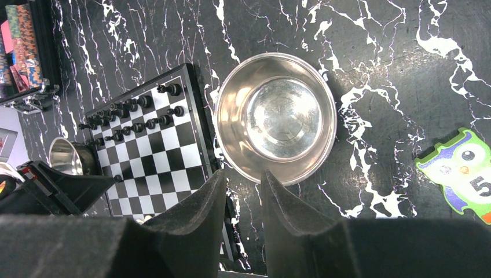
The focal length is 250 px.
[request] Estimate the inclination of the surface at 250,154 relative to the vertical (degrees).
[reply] 28
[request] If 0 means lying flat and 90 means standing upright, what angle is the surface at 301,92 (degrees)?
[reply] 3
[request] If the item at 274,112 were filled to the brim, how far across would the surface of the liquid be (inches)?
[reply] 5.1
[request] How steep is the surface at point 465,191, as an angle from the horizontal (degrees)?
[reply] 0
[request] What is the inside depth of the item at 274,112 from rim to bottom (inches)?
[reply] 1.5
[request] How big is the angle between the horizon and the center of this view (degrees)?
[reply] 58
